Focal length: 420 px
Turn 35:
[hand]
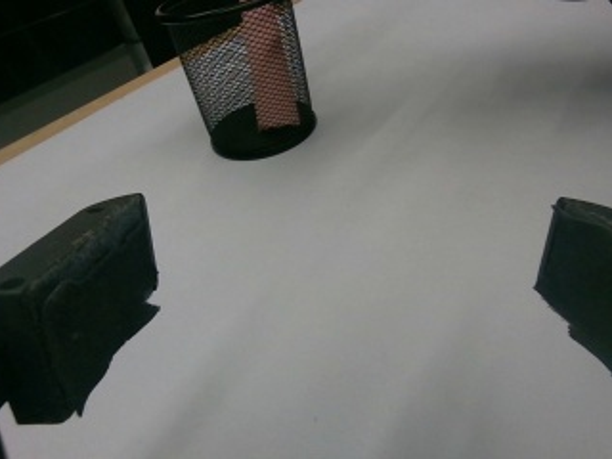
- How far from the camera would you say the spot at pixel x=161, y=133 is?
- 36.3 cm from the camera.
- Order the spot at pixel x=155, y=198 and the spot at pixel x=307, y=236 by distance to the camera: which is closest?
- The spot at pixel x=307, y=236 is closer to the camera.
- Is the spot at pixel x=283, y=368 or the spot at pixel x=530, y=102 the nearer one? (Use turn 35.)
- It looks like the spot at pixel x=283, y=368 is nearer.
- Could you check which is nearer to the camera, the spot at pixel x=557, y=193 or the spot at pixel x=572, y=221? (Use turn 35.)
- The spot at pixel x=572, y=221 sits closer.
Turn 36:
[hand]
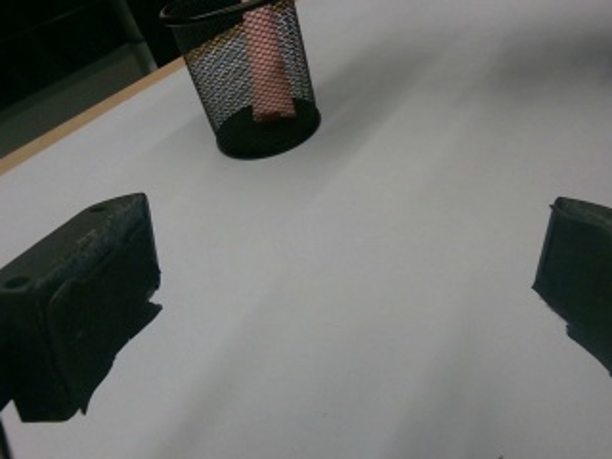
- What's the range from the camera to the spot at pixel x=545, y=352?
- The spot at pixel x=545, y=352 sits about 15.1 cm away.
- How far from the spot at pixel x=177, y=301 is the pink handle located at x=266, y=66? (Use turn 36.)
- Roughly 15.7 cm in a straight line.
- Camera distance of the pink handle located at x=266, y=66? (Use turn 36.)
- The camera is 26.6 cm from the pink handle located at x=266, y=66.
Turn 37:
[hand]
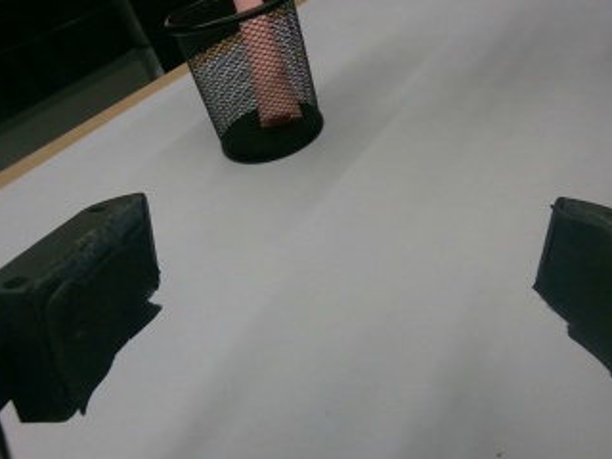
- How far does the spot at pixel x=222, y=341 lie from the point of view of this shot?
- Approximately 19.2 cm.
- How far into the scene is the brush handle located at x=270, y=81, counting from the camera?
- The camera is 27.7 cm from the brush handle located at x=270, y=81.
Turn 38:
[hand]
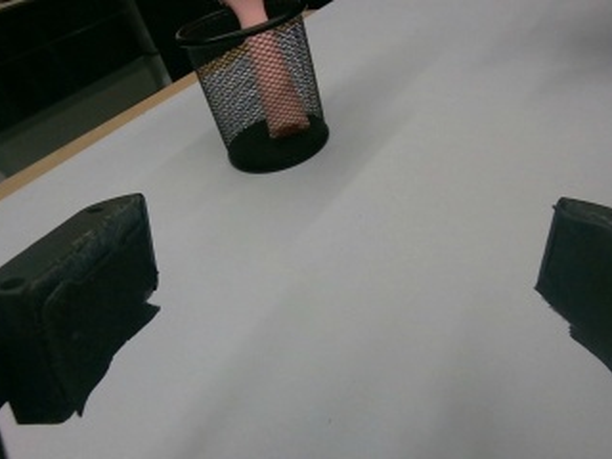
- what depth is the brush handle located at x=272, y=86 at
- About 27.8 cm.
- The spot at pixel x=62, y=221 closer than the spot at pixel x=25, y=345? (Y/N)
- N
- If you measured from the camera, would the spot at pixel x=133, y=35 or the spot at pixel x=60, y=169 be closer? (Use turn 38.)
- That's the spot at pixel x=60, y=169.
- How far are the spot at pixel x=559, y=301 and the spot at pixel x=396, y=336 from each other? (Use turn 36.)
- They're about 9.6 cm apart.
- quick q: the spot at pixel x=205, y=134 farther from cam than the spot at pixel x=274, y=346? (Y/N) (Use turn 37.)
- Y
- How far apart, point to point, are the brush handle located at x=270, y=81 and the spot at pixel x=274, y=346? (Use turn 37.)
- 17.8 cm
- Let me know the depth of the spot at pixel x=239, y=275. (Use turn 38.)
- I'd say 23.2 cm.
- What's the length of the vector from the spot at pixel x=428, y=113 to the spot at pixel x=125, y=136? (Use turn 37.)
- Roughly 28.3 cm.
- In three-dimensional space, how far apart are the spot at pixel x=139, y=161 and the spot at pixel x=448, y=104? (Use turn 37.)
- I'd say 25.6 cm.
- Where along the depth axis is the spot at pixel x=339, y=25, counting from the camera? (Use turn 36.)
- About 49.5 cm.
